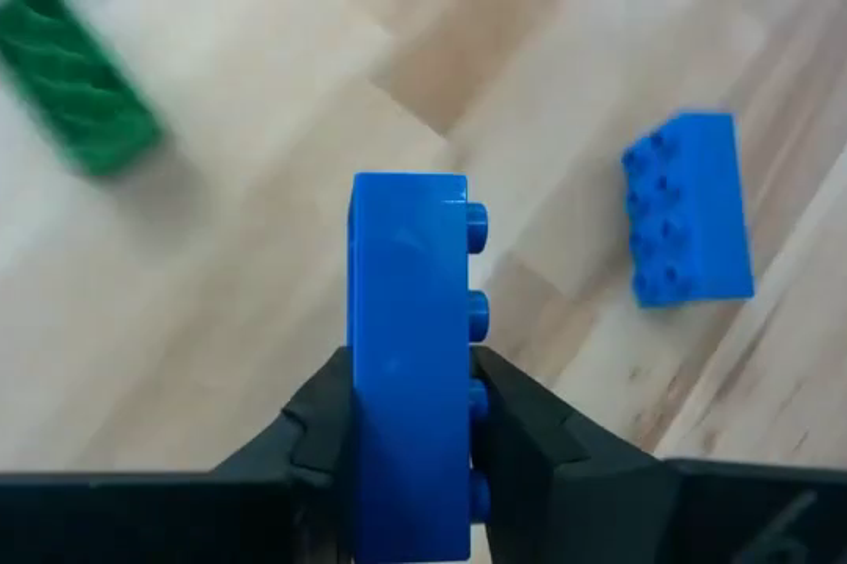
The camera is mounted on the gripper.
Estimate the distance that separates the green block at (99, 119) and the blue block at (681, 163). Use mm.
The distance is about 196 mm.

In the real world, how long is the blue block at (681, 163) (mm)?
About 64 mm.

